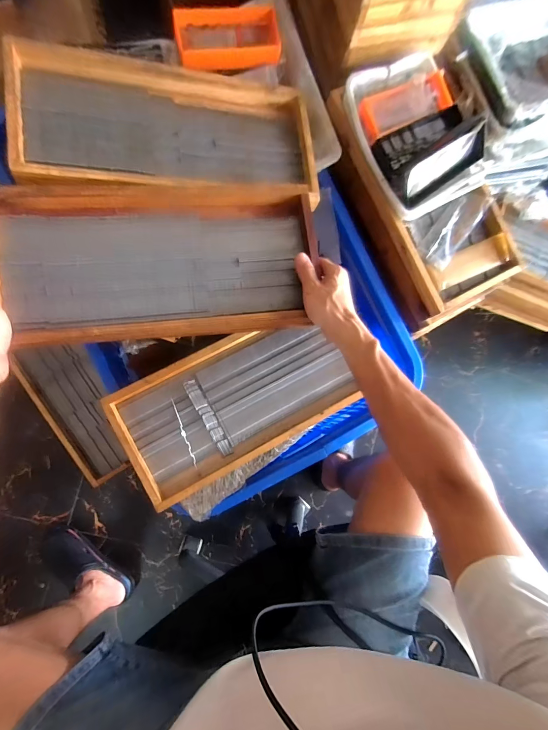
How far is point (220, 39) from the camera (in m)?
0.525
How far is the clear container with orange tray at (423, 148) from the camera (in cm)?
56.1
